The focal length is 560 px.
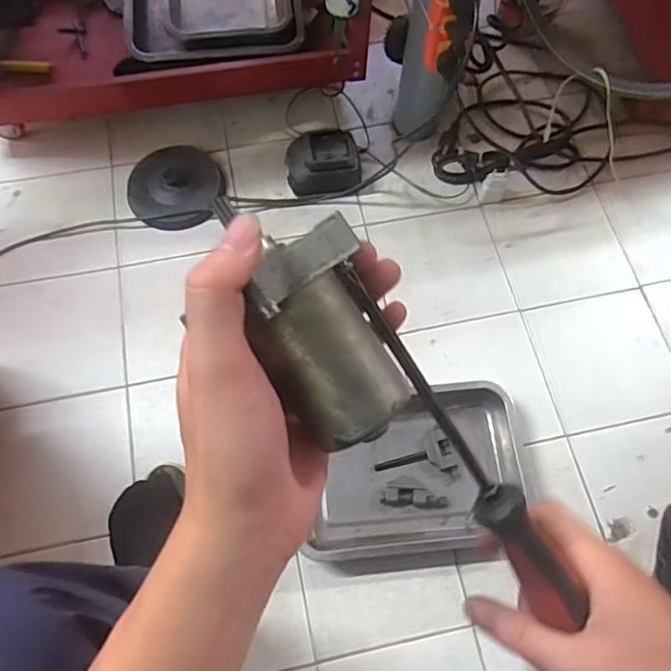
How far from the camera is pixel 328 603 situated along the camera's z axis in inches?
27.84

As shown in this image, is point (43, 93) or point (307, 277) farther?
point (43, 93)

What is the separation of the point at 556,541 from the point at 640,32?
1.044m

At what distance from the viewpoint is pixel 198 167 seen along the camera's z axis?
91.3 cm

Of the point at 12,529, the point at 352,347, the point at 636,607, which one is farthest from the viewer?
the point at 12,529

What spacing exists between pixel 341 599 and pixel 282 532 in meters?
0.543

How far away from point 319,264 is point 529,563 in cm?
18.6

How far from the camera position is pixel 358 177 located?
35.75 inches

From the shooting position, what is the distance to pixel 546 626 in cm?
28.3

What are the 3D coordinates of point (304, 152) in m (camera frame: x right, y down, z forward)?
(-0.050, -0.289, 0.891)

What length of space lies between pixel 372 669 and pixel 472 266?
576 mm

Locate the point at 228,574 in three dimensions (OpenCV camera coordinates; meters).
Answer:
(-0.041, 0.091, 0.216)

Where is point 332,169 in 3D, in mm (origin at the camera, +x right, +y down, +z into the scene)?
(-5, -262, 891)

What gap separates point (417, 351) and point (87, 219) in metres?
0.562

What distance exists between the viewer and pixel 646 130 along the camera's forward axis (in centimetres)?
99.2

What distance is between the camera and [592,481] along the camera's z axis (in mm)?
762

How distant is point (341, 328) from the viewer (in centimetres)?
23.6

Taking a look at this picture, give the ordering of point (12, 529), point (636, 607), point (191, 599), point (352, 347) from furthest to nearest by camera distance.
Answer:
1. point (12, 529)
2. point (636, 607)
3. point (352, 347)
4. point (191, 599)

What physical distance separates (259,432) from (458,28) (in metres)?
0.682

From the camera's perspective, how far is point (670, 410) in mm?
810

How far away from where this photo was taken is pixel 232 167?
0.941 metres

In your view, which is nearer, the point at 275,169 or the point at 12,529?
the point at 12,529

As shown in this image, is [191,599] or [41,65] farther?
[41,65]
